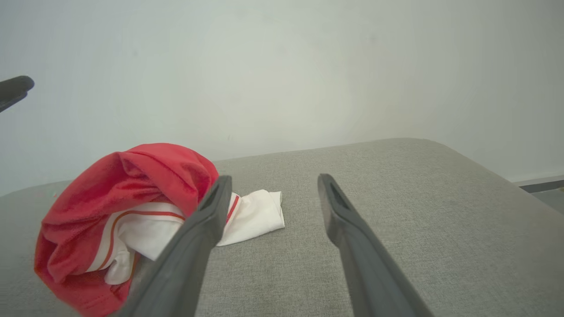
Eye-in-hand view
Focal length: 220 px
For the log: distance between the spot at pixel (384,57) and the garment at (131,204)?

611 millimeters

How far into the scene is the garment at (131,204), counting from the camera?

191 millimeters

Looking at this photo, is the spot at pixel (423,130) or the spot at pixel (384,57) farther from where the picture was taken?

the spot at pixel (423,130)

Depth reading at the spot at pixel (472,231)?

231 millimeters

